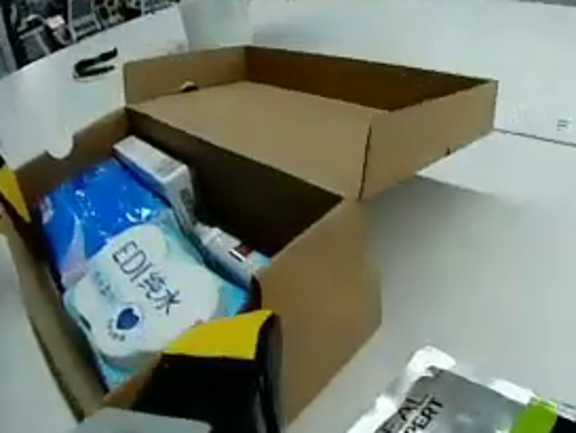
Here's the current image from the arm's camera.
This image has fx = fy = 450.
* **closer to viewer the box at <325, 305> vs the spot at pixel <256, 155>:** The box at <325, 305>.
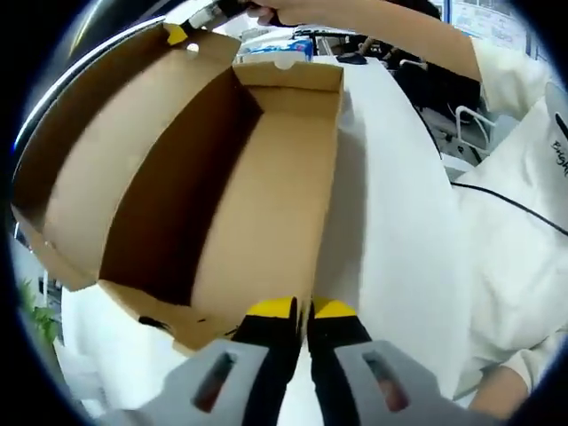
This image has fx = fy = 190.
* **closer to viewer the box at <266, 204> vs the spot at pixel <287, 125>:** The box at <266, 204>.
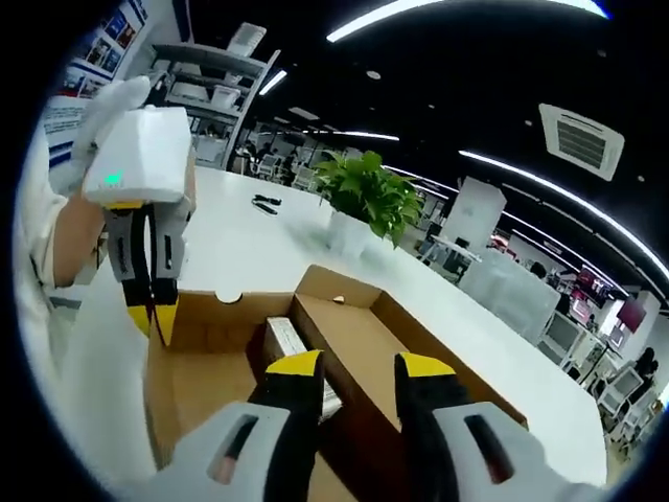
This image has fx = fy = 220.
* **closer to viewer the spot at pixel <368, 286> vs the white table at <246, 256>:** The spot at pixel <368, 286>.
